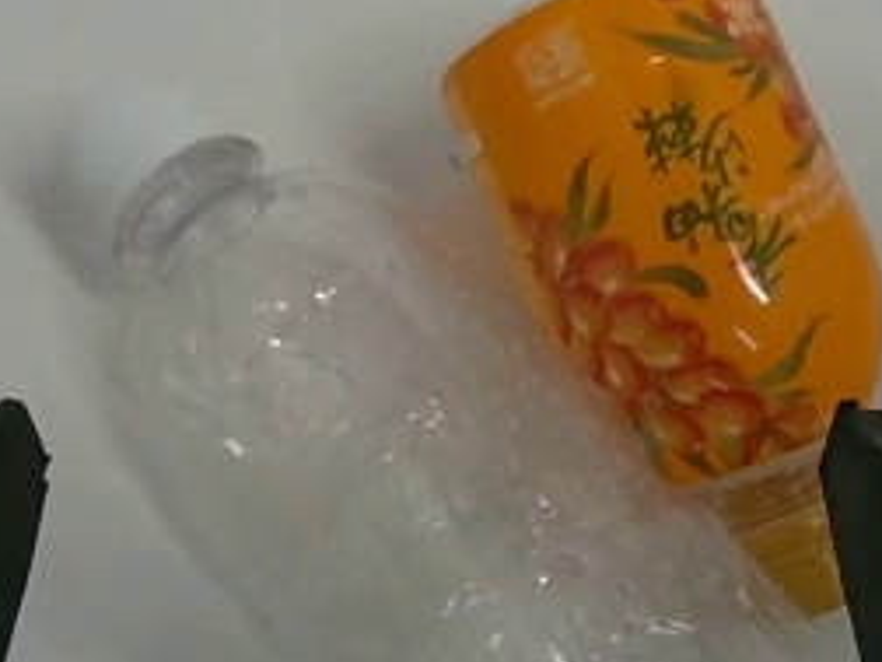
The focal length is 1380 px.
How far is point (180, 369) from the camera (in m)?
0.238
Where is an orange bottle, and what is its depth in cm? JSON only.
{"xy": [642, 138], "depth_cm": 23.1}
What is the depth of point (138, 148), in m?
0.243
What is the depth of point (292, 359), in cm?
21.8
